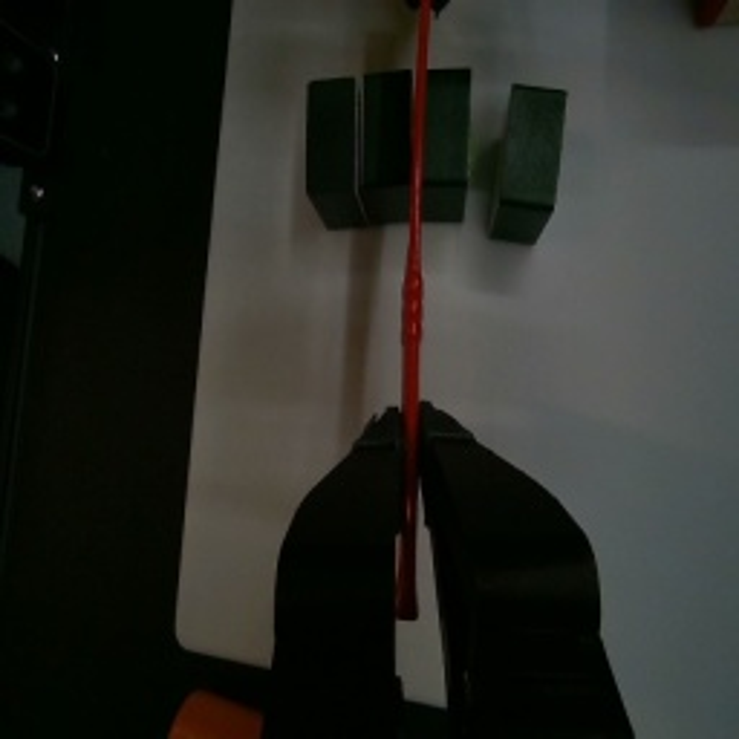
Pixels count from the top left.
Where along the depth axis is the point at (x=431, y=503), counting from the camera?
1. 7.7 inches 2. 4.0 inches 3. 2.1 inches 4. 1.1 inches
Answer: 2.
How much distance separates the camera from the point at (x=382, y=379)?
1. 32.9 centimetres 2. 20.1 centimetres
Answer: 2.
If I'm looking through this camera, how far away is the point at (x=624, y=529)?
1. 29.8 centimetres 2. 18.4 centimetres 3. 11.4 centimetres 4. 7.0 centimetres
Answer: 2.
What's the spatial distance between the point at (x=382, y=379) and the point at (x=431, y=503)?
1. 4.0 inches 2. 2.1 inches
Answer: 1.
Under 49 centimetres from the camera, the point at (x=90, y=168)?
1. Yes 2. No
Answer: 1.
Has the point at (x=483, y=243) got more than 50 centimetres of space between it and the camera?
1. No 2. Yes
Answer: 1.
